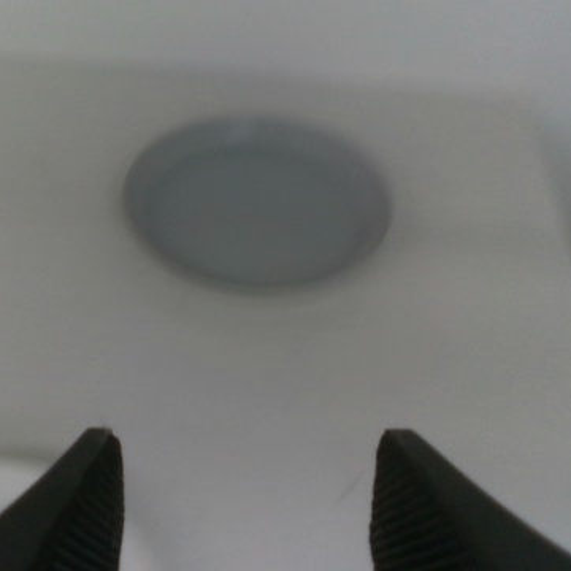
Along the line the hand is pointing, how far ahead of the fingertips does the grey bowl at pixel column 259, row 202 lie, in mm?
389mm
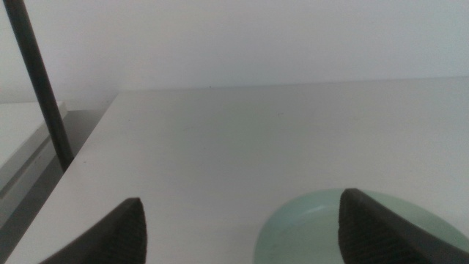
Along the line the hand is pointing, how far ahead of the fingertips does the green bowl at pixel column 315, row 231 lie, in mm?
161mm
